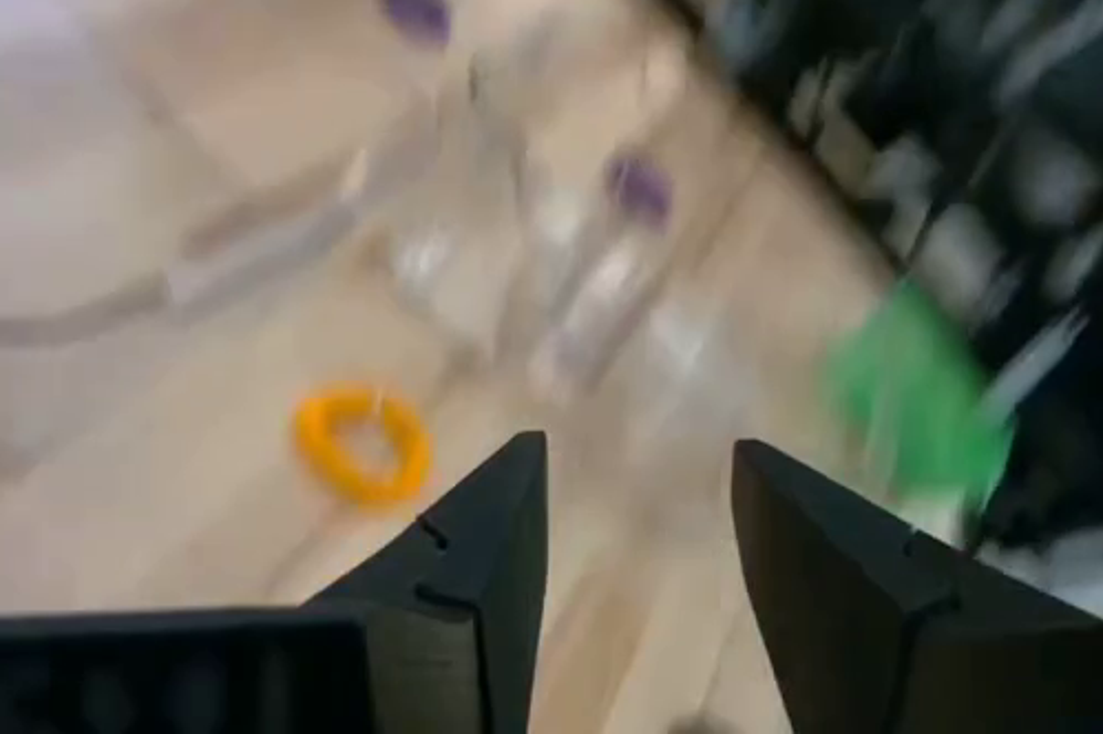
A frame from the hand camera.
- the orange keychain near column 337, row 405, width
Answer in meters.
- Around 0.05 m, I'd say.
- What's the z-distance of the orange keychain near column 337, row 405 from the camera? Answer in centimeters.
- 25 cm, roughly.
